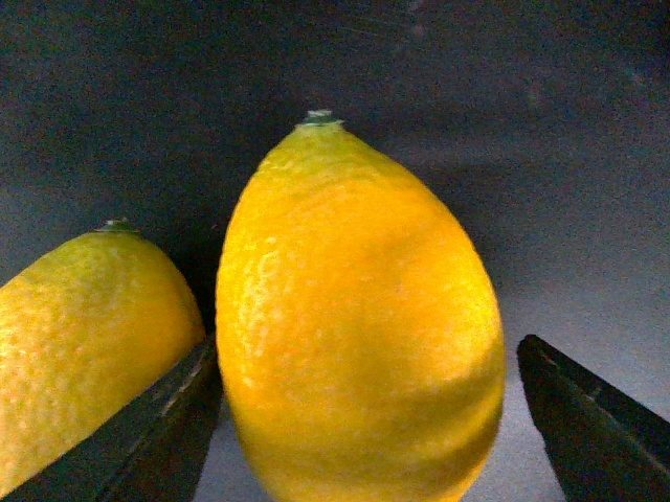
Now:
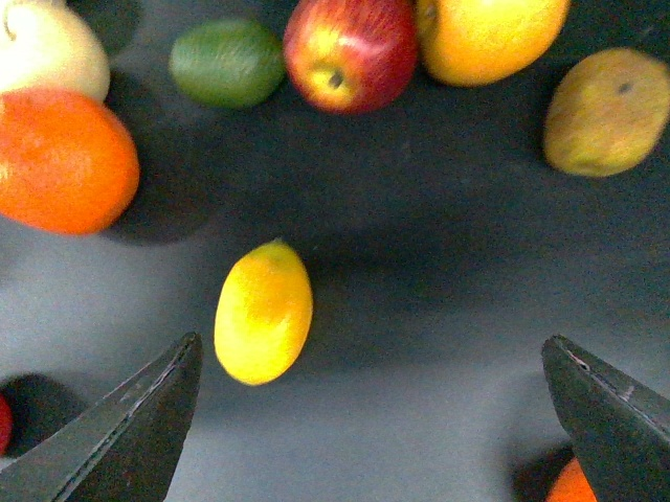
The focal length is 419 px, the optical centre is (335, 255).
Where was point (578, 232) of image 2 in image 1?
out of view
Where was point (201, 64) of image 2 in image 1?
out of view
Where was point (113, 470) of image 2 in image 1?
on the gripper
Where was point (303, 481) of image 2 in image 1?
out of view
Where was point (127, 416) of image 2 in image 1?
on the gripper
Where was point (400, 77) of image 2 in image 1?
out of view
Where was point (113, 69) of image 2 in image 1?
out of view
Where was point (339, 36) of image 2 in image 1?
out of view
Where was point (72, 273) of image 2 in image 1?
out of view
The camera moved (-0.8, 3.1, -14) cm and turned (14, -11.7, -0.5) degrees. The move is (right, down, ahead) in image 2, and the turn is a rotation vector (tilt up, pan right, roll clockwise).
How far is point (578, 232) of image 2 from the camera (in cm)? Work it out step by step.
Same point in image 1: out of view, so can't triangulate
Depth by eye ≈ 25.3 cm
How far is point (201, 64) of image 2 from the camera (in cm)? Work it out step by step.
Same point in image 1: out of view, so can't triangulate
Depth by eye ≈ 28.0 cm
